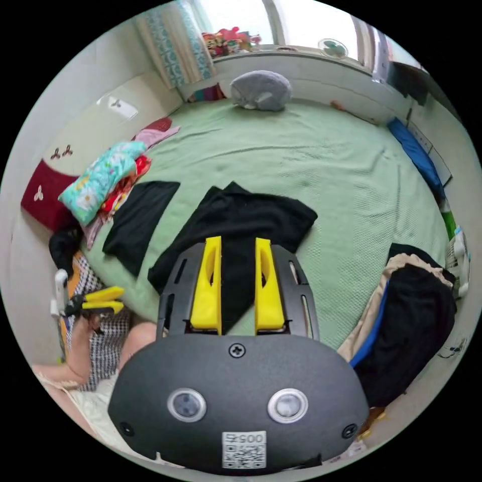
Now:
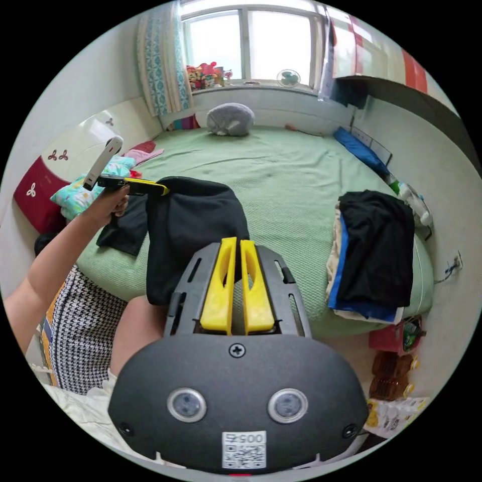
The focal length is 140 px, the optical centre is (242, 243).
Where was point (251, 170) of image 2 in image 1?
[281, 172]
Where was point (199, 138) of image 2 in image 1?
[222, 112]
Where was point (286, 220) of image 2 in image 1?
[311, 275]
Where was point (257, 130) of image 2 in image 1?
[296, 104]
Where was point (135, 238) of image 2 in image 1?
[136, 256]
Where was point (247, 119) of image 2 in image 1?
[282, 91]
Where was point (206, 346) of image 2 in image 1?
on the gripper
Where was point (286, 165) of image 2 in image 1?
[331, 167]
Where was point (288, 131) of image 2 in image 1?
[336, 110]
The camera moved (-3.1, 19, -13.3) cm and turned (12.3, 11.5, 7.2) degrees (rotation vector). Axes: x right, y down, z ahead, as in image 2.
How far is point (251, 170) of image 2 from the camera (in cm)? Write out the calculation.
Same point in image 1: (281, 172)
Lens distortion: too large to triangulate
Estimated depth ≈ 60.1 cm
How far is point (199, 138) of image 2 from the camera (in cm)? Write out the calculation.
Same point in image 1: (222, 112)
Lens distortion: too large to triangulate
Estimated depth ≈ 99.7 cm
